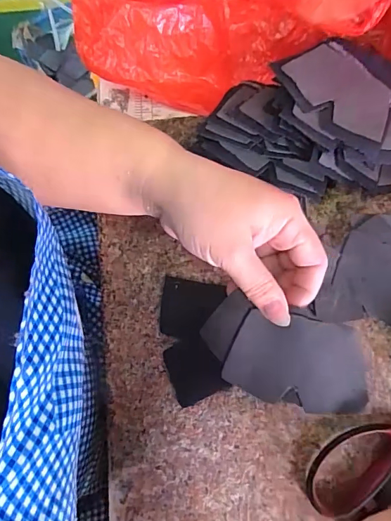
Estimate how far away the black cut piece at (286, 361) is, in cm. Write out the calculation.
Endpoints: (223, 362), (367, 387)
Real size ≈ 9.1 cm
Apparent size = √((367 - 223)² + (387 - 362)²) = 146 px
Focal length ≈ 400 px
Distance = focal length · real size / apparent size = 400 · 9.1 / 146 = 24.9 cm
